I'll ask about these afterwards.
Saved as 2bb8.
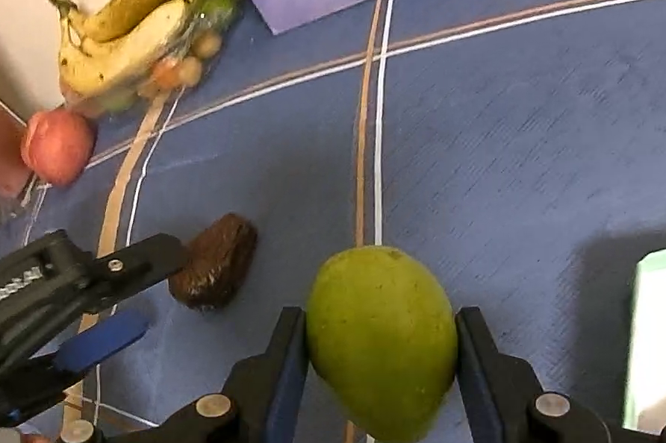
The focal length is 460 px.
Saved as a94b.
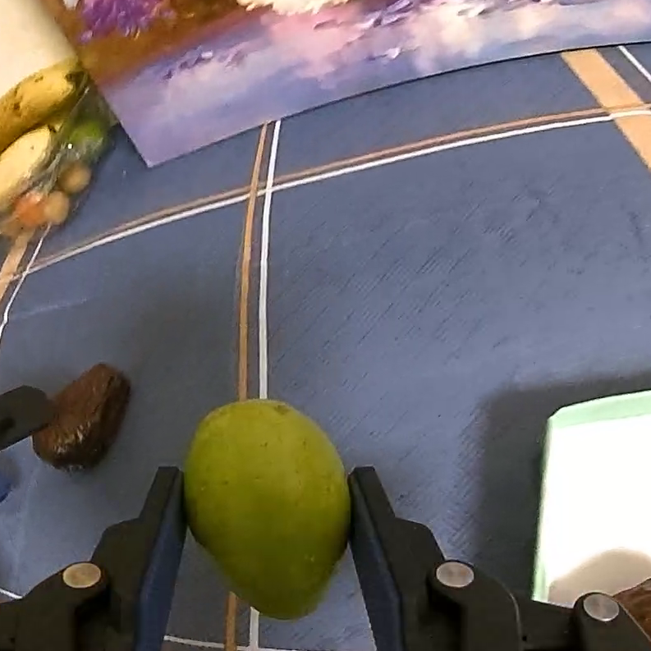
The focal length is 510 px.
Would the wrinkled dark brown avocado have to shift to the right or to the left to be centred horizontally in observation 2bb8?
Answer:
right
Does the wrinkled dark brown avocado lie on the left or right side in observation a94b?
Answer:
left
